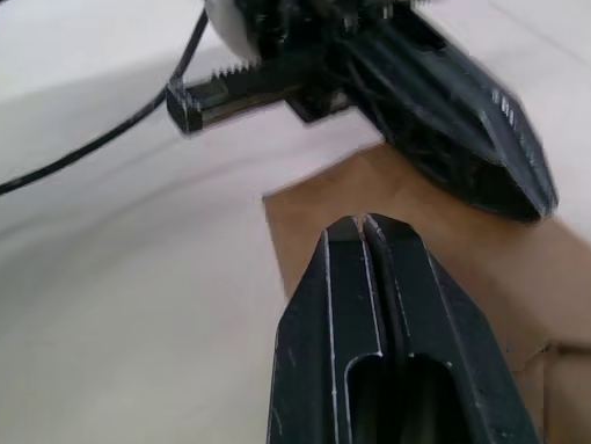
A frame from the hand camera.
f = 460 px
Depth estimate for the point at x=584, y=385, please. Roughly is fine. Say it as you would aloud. three inches
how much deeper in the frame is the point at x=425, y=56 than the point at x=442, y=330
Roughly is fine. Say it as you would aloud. two inches
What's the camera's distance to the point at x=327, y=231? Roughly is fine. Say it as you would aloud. three inches
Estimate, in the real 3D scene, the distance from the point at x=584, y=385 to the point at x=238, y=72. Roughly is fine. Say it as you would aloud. four inches
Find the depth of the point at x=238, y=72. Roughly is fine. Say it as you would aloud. five inches
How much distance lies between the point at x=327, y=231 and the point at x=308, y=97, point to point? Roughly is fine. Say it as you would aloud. three inches
